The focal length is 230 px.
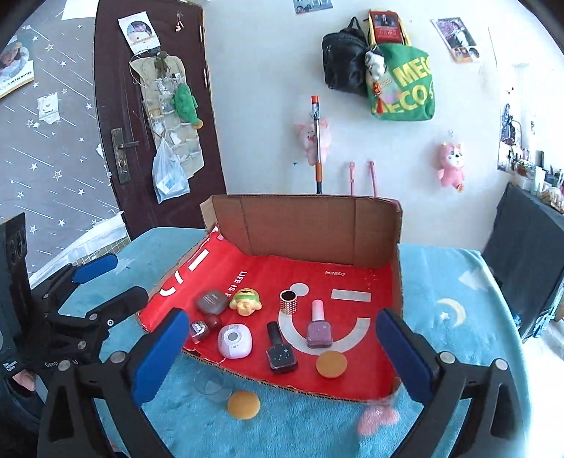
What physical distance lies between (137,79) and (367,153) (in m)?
1.240

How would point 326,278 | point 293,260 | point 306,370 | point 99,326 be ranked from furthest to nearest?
point 293,260 → point 326,278 → point 306,370 → point 99,326

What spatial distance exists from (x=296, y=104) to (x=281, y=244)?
39.10 inches

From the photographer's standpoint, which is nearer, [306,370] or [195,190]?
[306,370]

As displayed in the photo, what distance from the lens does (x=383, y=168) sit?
1106 millimetres

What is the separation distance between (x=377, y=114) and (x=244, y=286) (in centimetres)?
93.5

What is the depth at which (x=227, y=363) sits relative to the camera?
25.2 centimetres

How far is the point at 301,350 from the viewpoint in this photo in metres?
0.264

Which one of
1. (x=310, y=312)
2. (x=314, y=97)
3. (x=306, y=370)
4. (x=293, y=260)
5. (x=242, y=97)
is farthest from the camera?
(x=242, y=97)

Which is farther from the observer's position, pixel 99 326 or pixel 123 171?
pixel 123 171

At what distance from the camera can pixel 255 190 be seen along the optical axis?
4.941ft

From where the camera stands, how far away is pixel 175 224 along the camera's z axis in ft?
3.855

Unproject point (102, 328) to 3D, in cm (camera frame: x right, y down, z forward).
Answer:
(-11.8, 6.2, 10.2)

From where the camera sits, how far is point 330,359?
0.759 feet

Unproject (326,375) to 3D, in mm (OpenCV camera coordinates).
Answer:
(51, 165, 213)

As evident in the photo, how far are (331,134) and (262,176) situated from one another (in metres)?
0.529

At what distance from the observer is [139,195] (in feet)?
3.043

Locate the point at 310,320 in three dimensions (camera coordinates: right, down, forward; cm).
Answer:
(4.2, 13.3, 30.8)

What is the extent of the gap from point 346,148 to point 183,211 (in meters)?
0.975

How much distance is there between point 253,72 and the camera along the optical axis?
3.596 ft

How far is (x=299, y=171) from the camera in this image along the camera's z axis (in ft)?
4.308

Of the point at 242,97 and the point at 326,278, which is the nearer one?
the point at 326,278

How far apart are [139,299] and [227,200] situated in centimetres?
31.3
